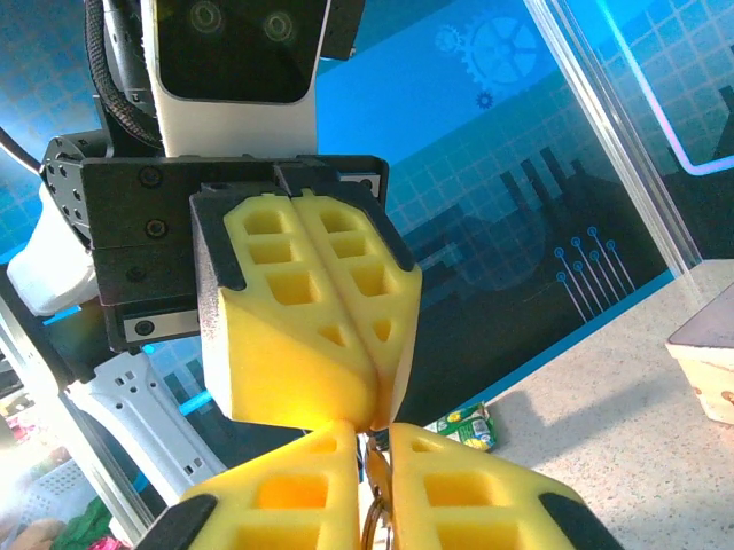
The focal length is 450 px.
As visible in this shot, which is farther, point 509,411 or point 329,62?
point 329,62

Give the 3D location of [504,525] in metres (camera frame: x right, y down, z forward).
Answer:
(0.018, 0.032, 0.058)

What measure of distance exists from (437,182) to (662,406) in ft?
1.547

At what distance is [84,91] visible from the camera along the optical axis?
714 millimetres

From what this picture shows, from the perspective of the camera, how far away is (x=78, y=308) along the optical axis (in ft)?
1.361

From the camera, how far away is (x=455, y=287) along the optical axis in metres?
0.788

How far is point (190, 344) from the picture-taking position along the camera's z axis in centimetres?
74.3

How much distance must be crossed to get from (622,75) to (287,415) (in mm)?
863

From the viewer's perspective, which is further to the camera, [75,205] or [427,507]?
[75,205]

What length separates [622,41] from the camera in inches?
27.87

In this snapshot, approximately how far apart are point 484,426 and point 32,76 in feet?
2.855

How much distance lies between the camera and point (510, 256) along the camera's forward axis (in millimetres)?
797

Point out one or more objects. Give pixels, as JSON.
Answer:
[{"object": "padlock", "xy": [376, 480]}]

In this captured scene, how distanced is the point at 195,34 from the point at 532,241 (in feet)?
2.518

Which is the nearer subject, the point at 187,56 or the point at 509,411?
the point at 187,56

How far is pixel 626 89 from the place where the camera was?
746 millimetres

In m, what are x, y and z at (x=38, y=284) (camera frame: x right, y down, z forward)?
(-0.269, 0.004, 0.362)

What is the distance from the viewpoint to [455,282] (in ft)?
2.585
